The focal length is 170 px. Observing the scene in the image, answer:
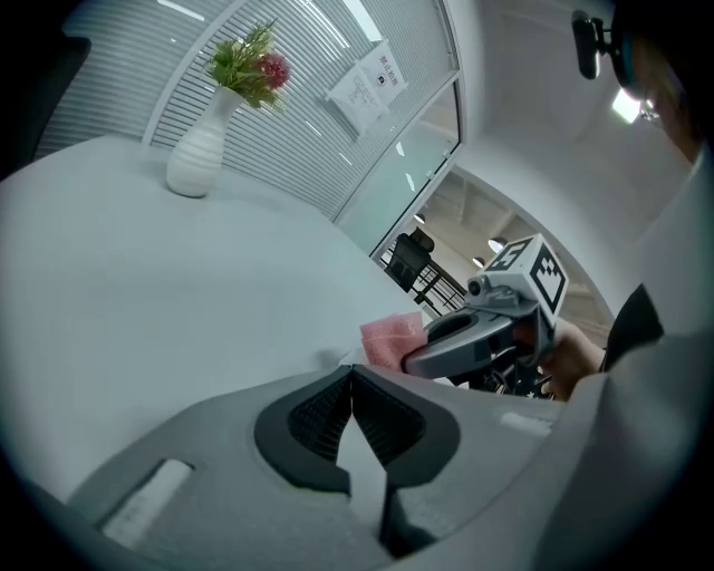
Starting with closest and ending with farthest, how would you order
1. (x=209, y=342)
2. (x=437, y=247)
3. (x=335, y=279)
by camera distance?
(x=209, y=342) → (x=335, y=279) → (x=437, y=247)

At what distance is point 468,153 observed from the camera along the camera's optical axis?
5.337 ft

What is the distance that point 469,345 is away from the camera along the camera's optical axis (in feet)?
0.372

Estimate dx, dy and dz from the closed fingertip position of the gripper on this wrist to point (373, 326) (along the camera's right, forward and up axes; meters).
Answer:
(0.007, 0.029, 0.018)

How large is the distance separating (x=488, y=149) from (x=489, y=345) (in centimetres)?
279.2

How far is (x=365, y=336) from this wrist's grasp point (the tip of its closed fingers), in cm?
3.1

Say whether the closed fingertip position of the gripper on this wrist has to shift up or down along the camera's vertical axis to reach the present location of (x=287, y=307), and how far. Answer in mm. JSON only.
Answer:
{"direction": "up", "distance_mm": 24}

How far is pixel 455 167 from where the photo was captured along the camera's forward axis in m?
1.759

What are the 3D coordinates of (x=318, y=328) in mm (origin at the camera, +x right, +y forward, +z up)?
(-45, 203, -56)

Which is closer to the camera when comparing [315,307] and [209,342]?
[209,342]

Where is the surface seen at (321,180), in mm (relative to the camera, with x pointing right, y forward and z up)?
(-189, 866, 594)

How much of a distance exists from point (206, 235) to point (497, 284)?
14.45 inches

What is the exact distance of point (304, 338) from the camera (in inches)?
6.93

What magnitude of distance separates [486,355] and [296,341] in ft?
0.583

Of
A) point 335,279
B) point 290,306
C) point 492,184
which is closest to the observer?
point 290,306

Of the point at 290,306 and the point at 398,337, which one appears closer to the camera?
the point at 398,337

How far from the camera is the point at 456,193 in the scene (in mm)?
3580

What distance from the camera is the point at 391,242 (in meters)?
2.050

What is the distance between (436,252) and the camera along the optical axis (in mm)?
4693

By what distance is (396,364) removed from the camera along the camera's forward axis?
0.442 ft

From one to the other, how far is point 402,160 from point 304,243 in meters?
1.902

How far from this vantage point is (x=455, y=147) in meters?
1.580

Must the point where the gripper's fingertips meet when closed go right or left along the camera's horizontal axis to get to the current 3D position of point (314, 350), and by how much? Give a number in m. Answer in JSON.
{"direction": "left", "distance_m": 0.052}

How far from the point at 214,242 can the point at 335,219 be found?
1065 millimetres

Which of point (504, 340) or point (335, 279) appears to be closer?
point (504, 340)

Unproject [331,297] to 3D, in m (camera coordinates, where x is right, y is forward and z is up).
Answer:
(-0.039, 0.279, -0.023)

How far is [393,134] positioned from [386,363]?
136.3 centimetres
